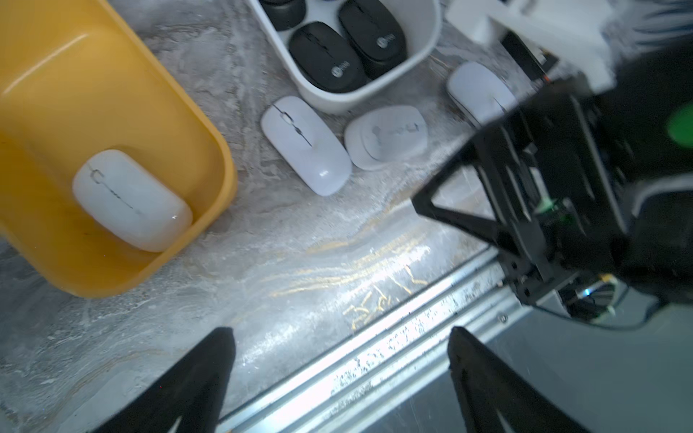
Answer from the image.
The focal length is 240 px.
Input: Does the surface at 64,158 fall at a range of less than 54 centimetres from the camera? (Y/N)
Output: Y
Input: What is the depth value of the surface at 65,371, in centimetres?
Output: ~23.5 centimetres
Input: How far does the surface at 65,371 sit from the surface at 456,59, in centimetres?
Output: ~53.6 centimetres
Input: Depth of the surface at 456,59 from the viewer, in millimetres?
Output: ~312 millimetres
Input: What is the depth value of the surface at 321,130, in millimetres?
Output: ~257 millimetres
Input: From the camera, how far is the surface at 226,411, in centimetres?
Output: ~25.4 centimetres
